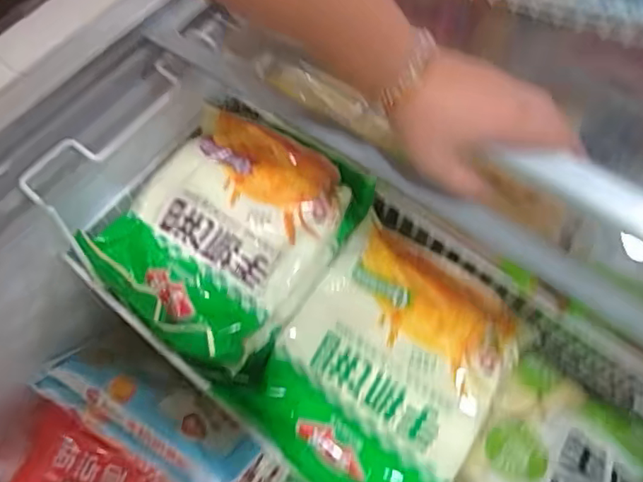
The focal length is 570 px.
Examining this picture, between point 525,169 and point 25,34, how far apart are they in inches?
63.50

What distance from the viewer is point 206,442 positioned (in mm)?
666

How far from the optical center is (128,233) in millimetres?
607

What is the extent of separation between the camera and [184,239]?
1.982 ft

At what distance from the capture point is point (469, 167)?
1.343ft

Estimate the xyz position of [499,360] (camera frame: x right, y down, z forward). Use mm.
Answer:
(173, 114, 588)

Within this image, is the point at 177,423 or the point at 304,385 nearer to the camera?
the point at 304,385

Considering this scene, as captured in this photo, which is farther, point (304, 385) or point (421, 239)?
point (421, 239)

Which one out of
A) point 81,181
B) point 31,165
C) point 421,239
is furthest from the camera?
point 421,239

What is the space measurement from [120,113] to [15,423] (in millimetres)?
443

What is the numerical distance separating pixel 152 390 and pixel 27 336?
0.16m

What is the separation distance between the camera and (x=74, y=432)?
2.365 ft

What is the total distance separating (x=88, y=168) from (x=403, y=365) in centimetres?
37.9

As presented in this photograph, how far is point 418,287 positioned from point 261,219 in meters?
0.18

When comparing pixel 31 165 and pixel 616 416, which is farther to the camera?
pixel 616 416

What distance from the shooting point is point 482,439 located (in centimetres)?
59.0

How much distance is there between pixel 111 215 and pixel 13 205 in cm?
13.5

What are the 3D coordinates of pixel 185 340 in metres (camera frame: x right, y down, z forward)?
(-0.130, 0.090, 0.541)

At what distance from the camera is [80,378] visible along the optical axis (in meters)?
0.70

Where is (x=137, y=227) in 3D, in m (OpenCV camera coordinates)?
(-0.202, -0.017, 0.609)

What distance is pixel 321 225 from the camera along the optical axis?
23.61 inches

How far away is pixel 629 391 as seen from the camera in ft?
2.01

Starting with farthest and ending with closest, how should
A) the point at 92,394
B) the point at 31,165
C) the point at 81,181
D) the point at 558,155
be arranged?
the point at 92,394
the point at 81,181
the point at 31,165
the point at 558,155
